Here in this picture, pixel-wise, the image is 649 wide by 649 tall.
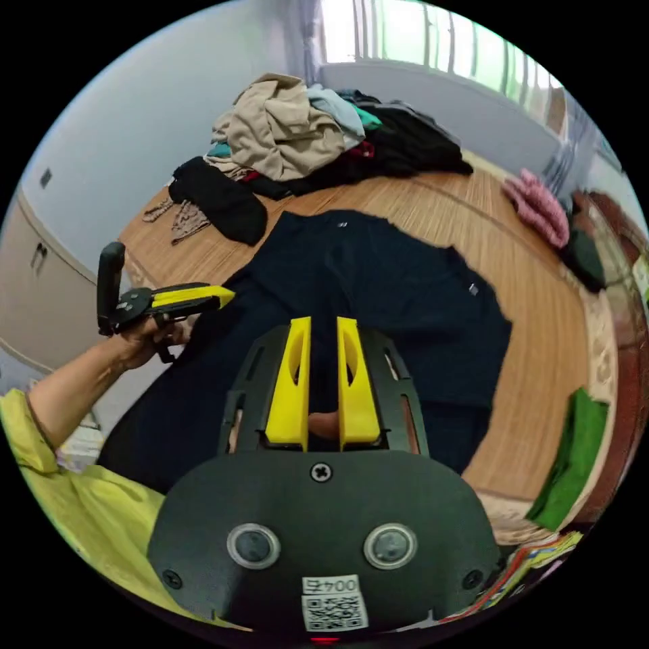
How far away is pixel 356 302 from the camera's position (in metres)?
0.423

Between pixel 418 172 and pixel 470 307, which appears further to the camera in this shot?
pixel 418 172

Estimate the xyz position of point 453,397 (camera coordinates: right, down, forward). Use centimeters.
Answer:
(28.1, 14.7, 32.8)

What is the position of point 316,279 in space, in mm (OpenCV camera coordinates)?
(-11, -119, 454)

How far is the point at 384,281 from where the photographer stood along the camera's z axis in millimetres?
442

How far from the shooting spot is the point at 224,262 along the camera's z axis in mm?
530

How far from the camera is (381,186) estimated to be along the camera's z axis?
621 mm

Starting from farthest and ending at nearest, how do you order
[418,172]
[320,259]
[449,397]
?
[418,172] → [320,259] → [449,397]

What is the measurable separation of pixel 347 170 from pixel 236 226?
485mm

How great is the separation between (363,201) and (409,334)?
1.683ft

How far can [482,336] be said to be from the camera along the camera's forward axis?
1.206 feet

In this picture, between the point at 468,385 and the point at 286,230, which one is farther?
the point at 286,230

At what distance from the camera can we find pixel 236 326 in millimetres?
420

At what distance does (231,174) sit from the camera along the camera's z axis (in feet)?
2.193

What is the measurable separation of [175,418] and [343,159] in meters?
1.004

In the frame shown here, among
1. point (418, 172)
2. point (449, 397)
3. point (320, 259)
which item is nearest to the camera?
point (449, 397)

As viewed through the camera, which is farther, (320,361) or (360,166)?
(360,166)

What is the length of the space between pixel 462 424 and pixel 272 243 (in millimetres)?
668

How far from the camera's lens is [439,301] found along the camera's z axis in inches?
16.29

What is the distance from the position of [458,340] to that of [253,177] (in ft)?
3.182

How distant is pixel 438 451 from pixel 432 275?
42.5 centimetres

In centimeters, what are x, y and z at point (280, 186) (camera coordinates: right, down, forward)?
(-16.2, -56.5, 62.2)

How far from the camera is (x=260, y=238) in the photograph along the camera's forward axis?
21.63 inches
